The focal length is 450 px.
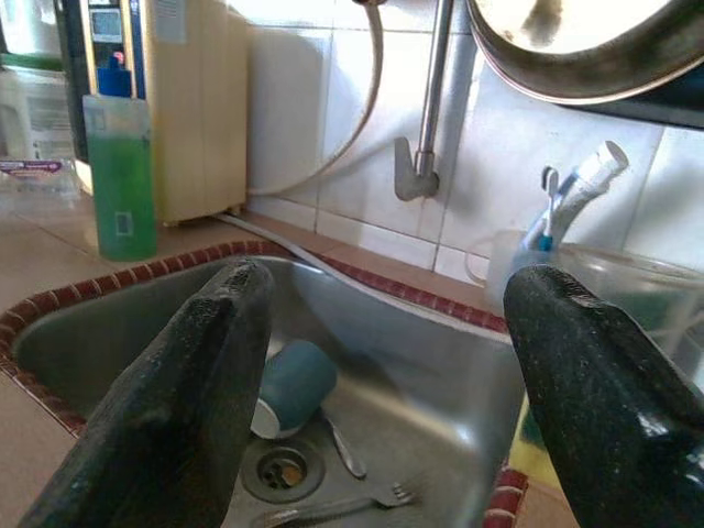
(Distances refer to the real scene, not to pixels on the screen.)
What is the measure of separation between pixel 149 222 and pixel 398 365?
0.324 m

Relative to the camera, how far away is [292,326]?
1.895 feet

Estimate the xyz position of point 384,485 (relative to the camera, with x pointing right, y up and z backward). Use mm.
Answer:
(30, -224, -434)

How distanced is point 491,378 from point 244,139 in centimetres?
45.6

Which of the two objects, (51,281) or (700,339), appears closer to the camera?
(700,339)

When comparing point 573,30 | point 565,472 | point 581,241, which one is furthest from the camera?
point 581,241

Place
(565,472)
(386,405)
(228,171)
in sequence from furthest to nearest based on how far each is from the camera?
(228,171)
(386,405)
(565,472)

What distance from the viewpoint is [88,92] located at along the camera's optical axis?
58.2 centimetres

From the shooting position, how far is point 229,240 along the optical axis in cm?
58.1

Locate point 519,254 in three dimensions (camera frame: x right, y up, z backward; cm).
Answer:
(16.1, 0.4, -43.1)

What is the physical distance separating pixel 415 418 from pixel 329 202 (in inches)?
11.94

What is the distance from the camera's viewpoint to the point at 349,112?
57.0 cm

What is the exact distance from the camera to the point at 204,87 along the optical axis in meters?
0.547

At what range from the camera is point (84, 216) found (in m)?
0.608

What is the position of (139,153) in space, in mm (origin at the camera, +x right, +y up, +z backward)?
(-223, 109, -455)

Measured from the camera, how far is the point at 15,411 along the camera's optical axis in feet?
0.889

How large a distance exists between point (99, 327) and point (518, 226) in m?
0.449

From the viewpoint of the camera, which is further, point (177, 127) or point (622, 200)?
point (177, 127)

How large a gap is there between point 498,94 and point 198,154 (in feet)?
1.208

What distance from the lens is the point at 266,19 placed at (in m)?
0.610

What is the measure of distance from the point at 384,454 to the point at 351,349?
0.417ft

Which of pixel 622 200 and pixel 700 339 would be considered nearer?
pixel 700 339

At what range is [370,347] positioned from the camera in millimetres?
525
